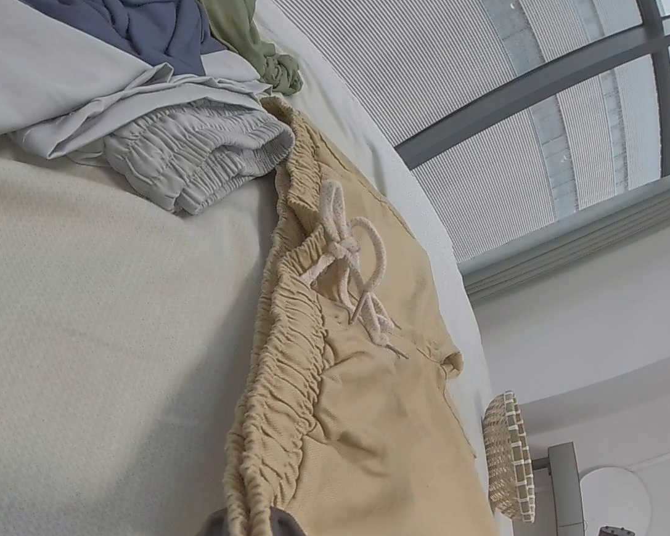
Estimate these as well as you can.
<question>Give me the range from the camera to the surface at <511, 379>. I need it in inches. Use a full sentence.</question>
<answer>The range from the camera to the surface at <511, 379> is 73.2 inches.</answer>
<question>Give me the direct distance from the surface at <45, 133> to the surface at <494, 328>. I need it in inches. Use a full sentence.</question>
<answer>Measured point to point, the surface at <45, 133> and the surface at <494, 328> are 93.2 inches apart.</answer>
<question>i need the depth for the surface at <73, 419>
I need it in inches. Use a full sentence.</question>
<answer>The surface at <73, 419> appears at a camera distance of 2.6 inches.</answer>
